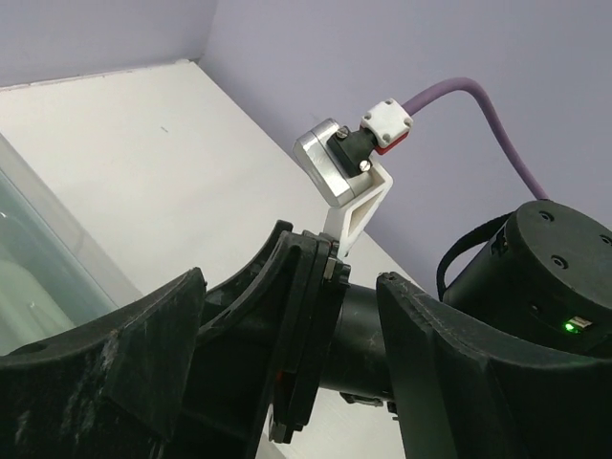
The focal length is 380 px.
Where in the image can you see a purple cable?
[469, 83]

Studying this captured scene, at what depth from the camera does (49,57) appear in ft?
1.622

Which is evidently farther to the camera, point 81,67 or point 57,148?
point 81,67

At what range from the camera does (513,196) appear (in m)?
0.525

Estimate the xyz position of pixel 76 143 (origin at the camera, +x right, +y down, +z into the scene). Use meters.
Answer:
(-0.291, -0.113, 0.463)

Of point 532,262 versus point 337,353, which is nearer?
point 532,262

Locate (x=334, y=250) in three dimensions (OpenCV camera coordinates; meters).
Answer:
(0.012, 0.007, 0.176)

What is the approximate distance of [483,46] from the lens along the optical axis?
466mm

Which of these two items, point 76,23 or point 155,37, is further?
point 155,37

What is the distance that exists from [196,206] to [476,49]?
0.416 metres

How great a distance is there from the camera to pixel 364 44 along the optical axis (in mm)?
545

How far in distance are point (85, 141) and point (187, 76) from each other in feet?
0.820

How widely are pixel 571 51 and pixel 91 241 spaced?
577 millimetres

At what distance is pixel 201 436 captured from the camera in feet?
0.506

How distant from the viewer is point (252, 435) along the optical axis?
6.17 inches

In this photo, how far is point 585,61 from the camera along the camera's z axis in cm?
41.6

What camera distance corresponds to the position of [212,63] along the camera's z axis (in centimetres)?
71.3

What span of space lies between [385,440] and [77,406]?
1.500 ft
